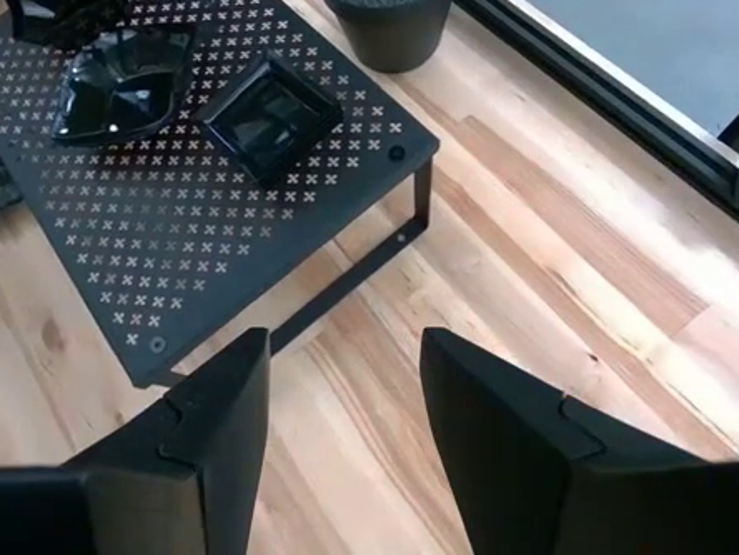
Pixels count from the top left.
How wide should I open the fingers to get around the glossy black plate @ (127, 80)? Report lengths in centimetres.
Approximately 7.8 cm.
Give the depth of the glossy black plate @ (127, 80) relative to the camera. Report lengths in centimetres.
Approximately 32.9 cm.
